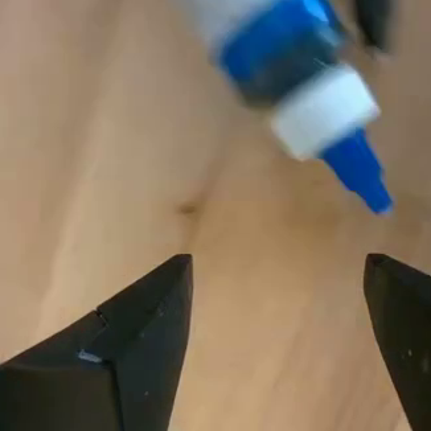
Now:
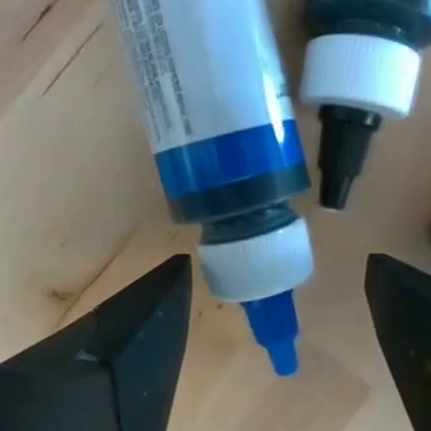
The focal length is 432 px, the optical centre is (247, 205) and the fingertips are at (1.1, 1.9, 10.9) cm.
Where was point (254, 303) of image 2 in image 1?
[332, 153]
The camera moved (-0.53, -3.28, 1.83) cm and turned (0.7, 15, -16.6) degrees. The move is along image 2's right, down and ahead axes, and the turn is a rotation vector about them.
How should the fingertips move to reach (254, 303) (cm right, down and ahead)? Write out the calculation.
In image 1: (332, 153)
Lens distortion: small
With the camera's turn undone = (332, 153) rotated by (-0.7, -15, 16.6) degrees = (230, 169)
Shift in y = 169 − 303 = -134 px
Pixels from centre = 169 − 205 = -36 px
Depth = (focal length × move down − pixels from centre × move ahead) / shift = (432 × (-3.28) − (-36) × 1.83) / (-134) = (-1416.96 − (-65.88)) / (-134) = -1351.08 / (-134) = 10.1 cm
Right of the camera = (x − centre x) × depth / focal length = (254 − 247) × 10.1 / 432 = 0.2 cm
Down from the camera = (y − centre y) × depth / focal length = (303 − 205) × 10.1 / 432 = 2.3 cm
Offset = (right, down, depth) − fingertips = (0.2, 2.3, 10.1) − (1.1, 1.9, 10.9) = (-0.9, 0.4, -0.8) cm
Between the fingers? yes
